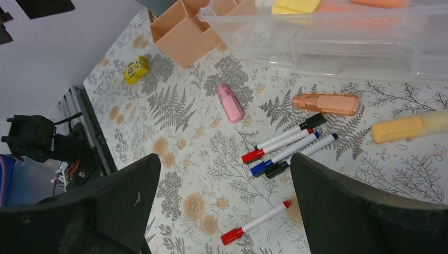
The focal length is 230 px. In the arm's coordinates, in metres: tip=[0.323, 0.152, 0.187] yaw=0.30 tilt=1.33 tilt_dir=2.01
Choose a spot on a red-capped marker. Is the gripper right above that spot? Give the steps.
Red-capped marker: at (255, 154)
Spot straight below the gripper: (297, 193)
Error right in the image ≈ -0.048 m
Error up in the image ≈ 0.057 m
Image right, in the arm's axes = (cos(yaw), sin(yaw)) = (cos(0.30), sin(0.30)) = (0.955, 0.296)
Image up, in the arm's axes = (-sin(yaw), cos(yaw)) = (-0.296, 0.955)
Move = error right × image right + error up × image up = -0.048 × (0.955, 0.296) + 0.057 × (-0.296, 0.955) = (-0.063, 0.040) m
New position = tip + move = (0.323, 0.152) + (-0.063, 0.040) = (0.260, 0.192) m
Length of the move = √((-0.063)² + 0.040²) = 0.075 m
Lined up (within 0.02 m)? 0.075 ≥ 0.02, so no
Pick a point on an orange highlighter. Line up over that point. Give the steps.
Orange highlighter: at (341, 104)
Spot straight below the gripper: (297, 193)
Error right in the image ≈ 0.075 m
Error up in the image ≈ 0.103 m
Image right, in the arm's axes = (cos(yaw), sin(yaw)) = (cos(0.30), sin(0.30)) = (0.955, 0.296)
Image up, in the arm's axes = (-sin(yaw), cos(yaw)) = (-0.296, 0.955)
Move = error right × image right + error up × image up = 0.075 × (0.955, 0.296) + 0.103 × (-0.296, 0.955) = (0.041, 0.121) m
New position = tip + move = (0.323, 0.152) + (0.041, 0.121) = (0.364, 0.273) m
Length of the move = √(0.041² + 0.121²) = 0.128 m
Lined up before the move (within 0.02 m)? 0.128 ≥ 0.02, so no
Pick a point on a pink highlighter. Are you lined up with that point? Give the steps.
Pink highlighter: at (234, 110)
Spot straight below the gripper: (297, 193)
Error right in the image ≈ -0.079 m
Error up in the image ≈ 0.136 m
Image right, in the arm's axes = (cos(yaw), sin(yaw)) = (cos(0.30), sin(0.30)) = (0.955, 0.296)
Image up, in the arm's axes = (-sin(yaw), cos(yaw)) = (-0.296, 0.955)
Move = error right × image right + error up × image up = -0.079 × (0.955, 0.296) + 0.136 × (-0.296, 0.955) = (-0.116, 0.106) m
New position = tip + move = (0.323, 0.152) + (-0.116, 0.106) = (0.207, 0.258) m
Length of the move = √((-0.116)² + 0.106²) = 0.157 m
Lined up (within 0.02 m)? 0.157 ≥ 0.02, so no
